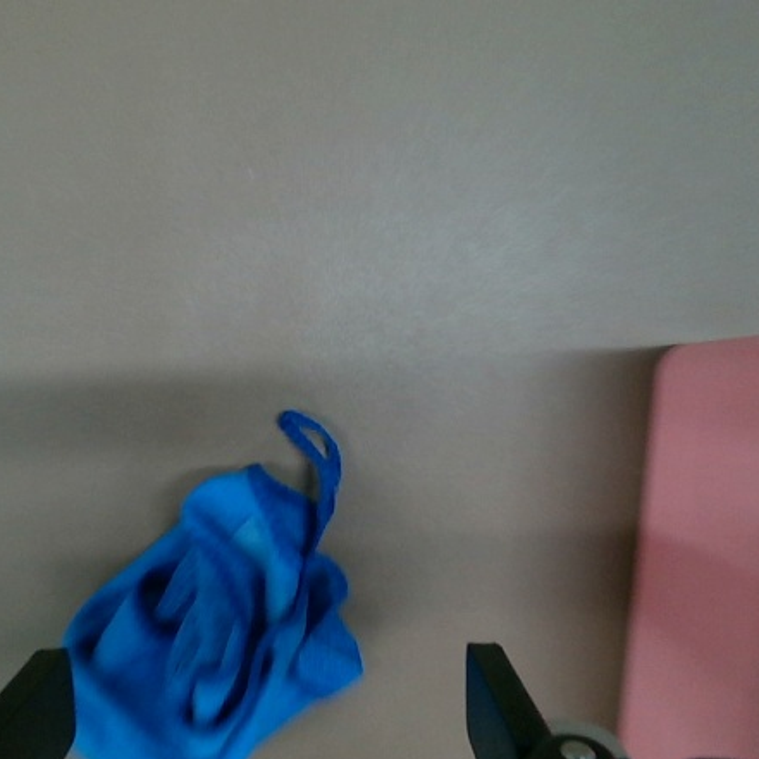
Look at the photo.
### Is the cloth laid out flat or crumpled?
It is crumpled.

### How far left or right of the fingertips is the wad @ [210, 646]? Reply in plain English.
Maybe 2.5 centimeters left.

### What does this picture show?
A robot gripper's dark fingers are over a plain greyish surface that has a bunched-up blue cloth with a loop on the left and a pink object with a rounded corner on the right.

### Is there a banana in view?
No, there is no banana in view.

